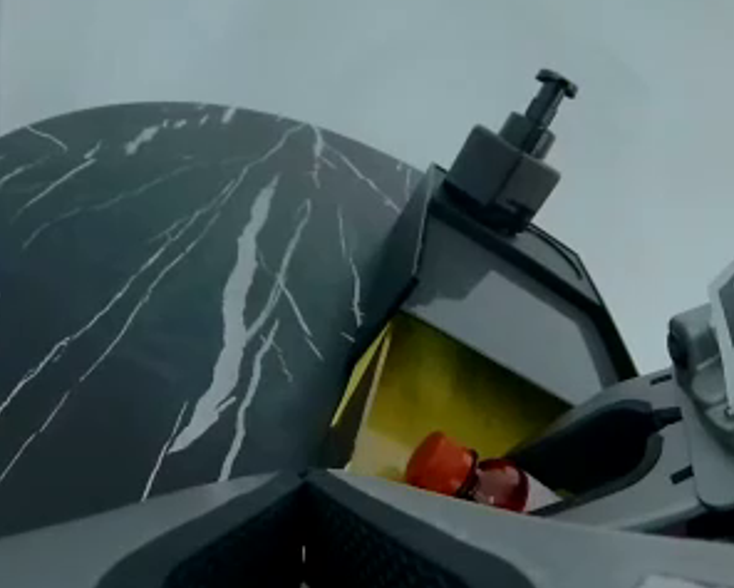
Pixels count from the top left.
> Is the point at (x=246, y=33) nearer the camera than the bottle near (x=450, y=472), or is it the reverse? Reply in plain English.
The point at (x=246, y=33) and the bottle near (x=450, y=472) differ in depth, and the closer of them is the bottle near (x=450, y=472).
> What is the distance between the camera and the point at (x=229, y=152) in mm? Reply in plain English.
Relative to the camera, the point at (x=229, y=152) sits at a depth of 373 mm.
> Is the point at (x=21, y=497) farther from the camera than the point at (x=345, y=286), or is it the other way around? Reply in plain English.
Depth comparison of the point at (x=21, y=497) and the point at (x=345, y=286): the farther is the point at (x=345, y=286).
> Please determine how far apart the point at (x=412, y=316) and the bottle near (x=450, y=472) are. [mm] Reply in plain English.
The bottle near (x=450, y=472) lies at a distance from the point at (x=412, y=316) of about 81 mm.
